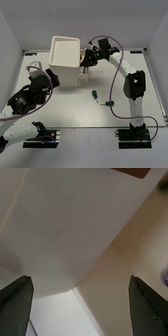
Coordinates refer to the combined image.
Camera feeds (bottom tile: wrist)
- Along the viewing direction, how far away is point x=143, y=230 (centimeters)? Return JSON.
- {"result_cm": 24.6}
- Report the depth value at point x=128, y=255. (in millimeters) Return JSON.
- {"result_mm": 257}
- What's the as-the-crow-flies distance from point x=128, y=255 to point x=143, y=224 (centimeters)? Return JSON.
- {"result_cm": 3.2}
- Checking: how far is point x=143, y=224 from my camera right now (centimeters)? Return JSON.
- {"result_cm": 24.7}
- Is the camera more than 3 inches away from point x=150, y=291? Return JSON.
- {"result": true}
